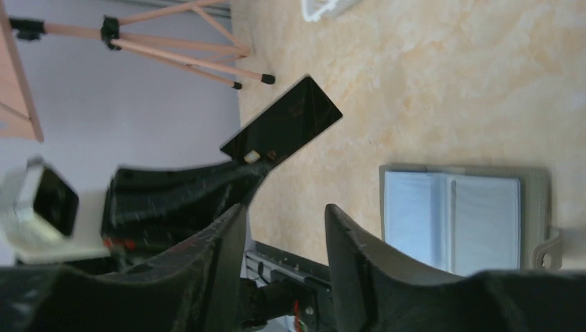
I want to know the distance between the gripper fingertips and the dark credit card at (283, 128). about 9.1 cm
